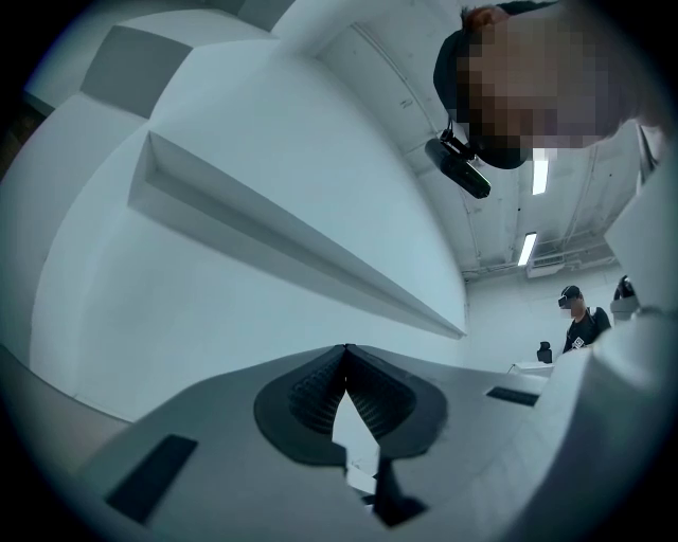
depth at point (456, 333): 254.3 centimetres.
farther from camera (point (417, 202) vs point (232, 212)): Point (417, 202).
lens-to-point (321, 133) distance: 58.0 centimetres.
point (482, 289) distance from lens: 354.1 centimetres.
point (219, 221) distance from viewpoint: 41.2 centimetres.
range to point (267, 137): 39.1 centimetres.
